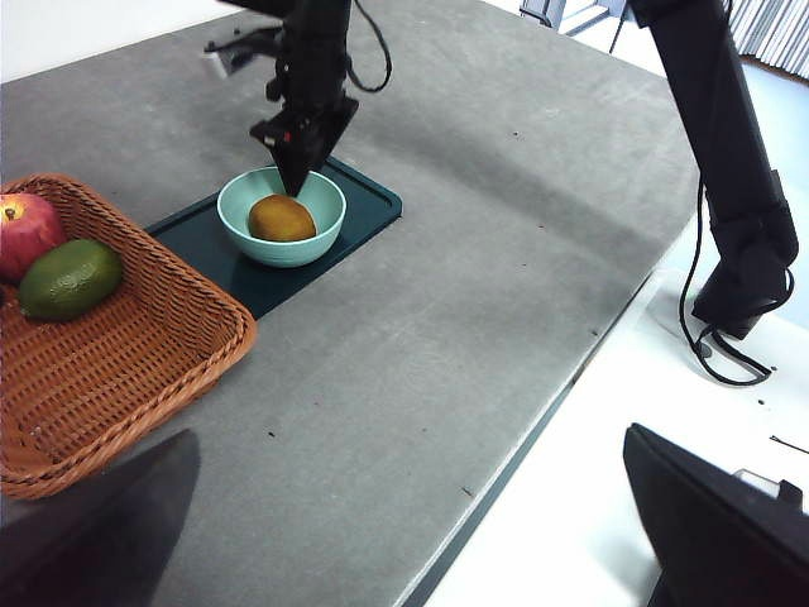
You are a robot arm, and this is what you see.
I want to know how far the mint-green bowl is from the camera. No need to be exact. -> 54 cm
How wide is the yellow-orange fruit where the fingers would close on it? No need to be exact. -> 6 cm
